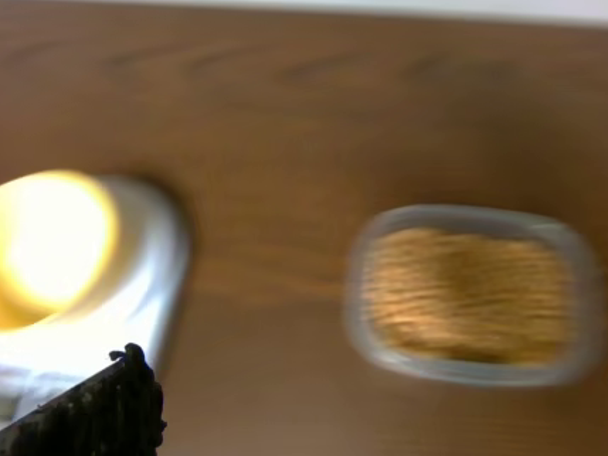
the scale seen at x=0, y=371 approach depth from the fingertips: 18.7 centimetres
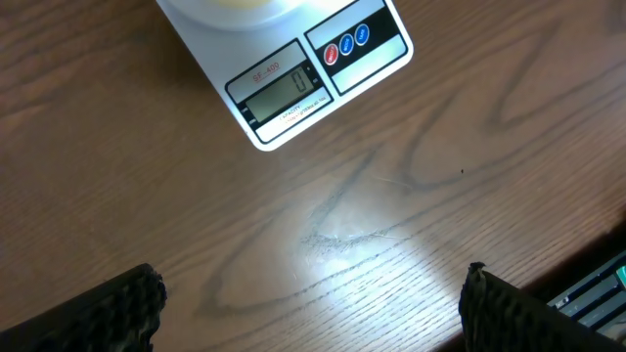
the scale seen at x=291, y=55 approach depth from the fingertips: 18.8 centimetres
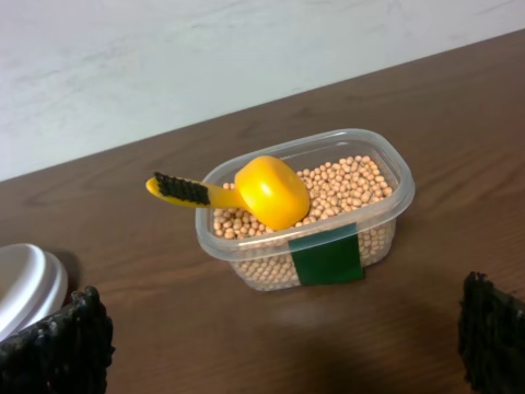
the yellow scoop approach depth from the fingertips: 16.6 centimetres
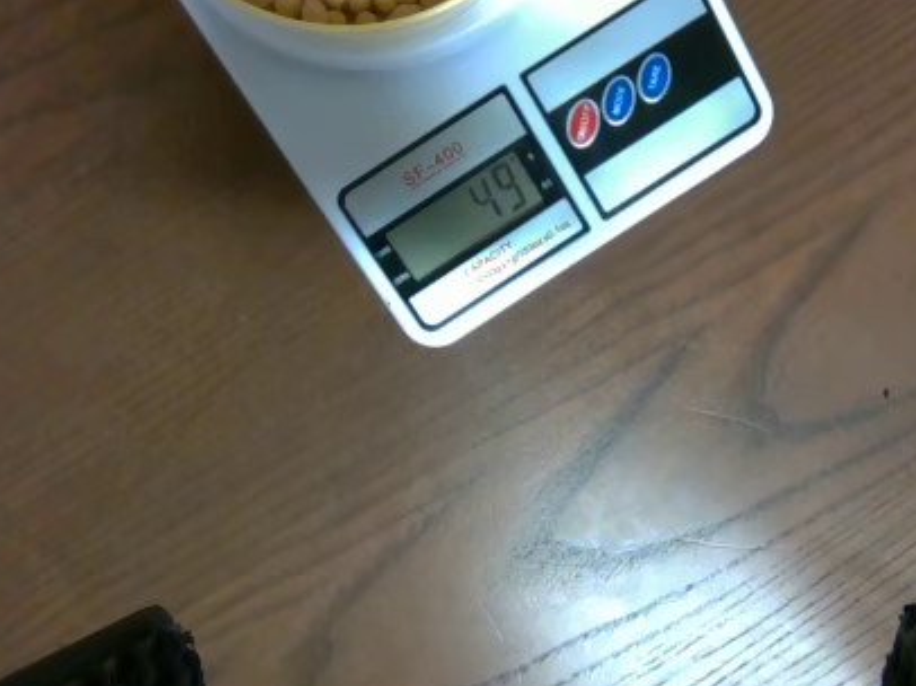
the display approach depth from the fingertips: 18.3 centimetres
